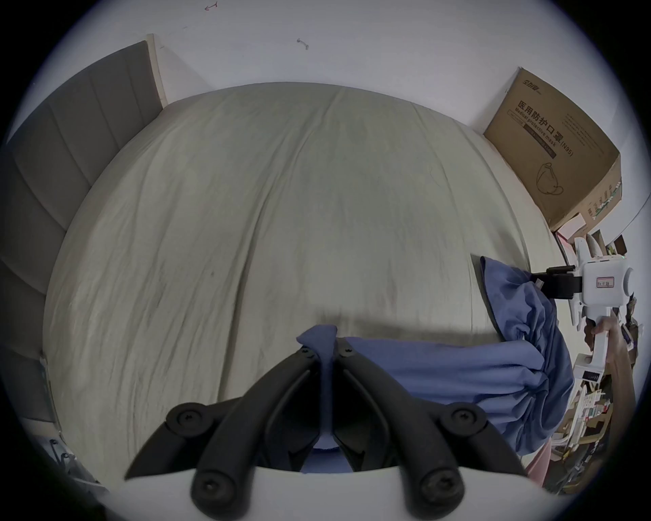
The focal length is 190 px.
Is the surface at (278, 126) or the surface at (327, 97) the nearer one?
surface at (278, 126)
How far from the camera would you say the surface at (329, 309) is, in centimeters? Roughly is fine.
17
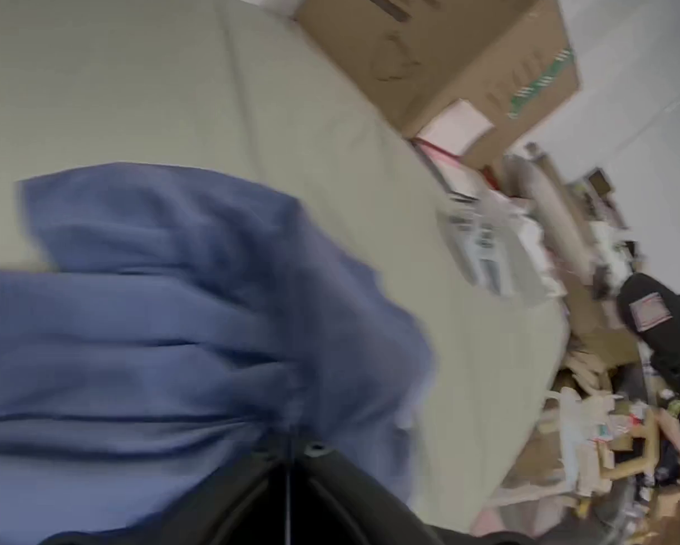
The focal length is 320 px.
Is the surface at (446, 152) or the surface at (205, 207) the nearer one?
surface at (205, 207)
How far from the camera would you say the surface at (501, 345) is, in centimeters? Roughly is fine.
46
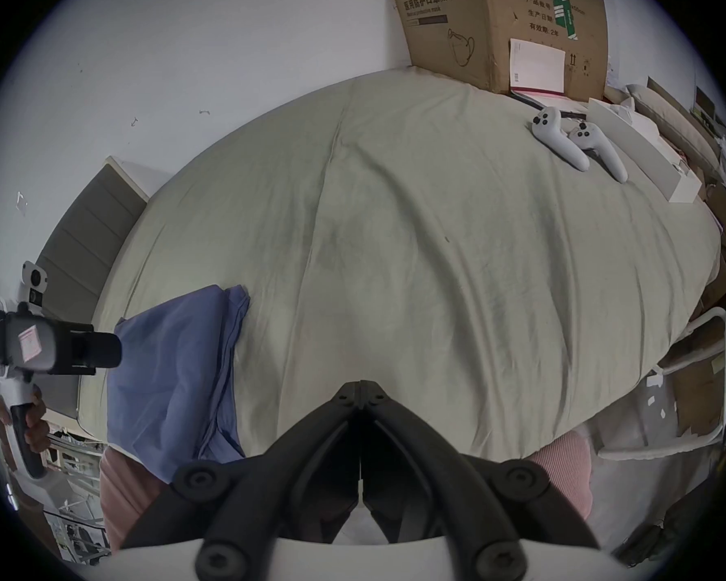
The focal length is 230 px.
Is the surface at (307, 261) or the surface at (259, 350) the nearer one?
surface at (259, 350)
How far from the camera would you say the surface at (434, 275) is, in centimeters? Roughly is fine.
18
